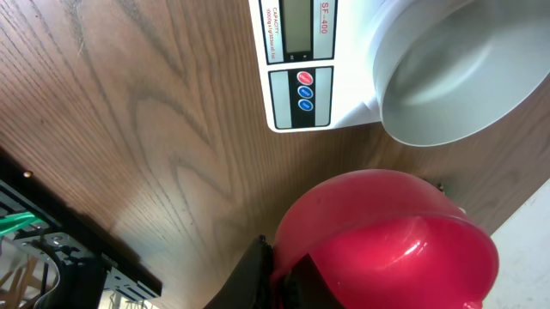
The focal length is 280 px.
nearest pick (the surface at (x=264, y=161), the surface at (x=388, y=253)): the surface at (x=388, y=253)
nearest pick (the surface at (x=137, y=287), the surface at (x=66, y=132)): the surface at (x=66, y=132)
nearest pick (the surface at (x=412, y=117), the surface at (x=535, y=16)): the surface at (x=535, y=16)
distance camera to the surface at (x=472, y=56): 22 centimeters
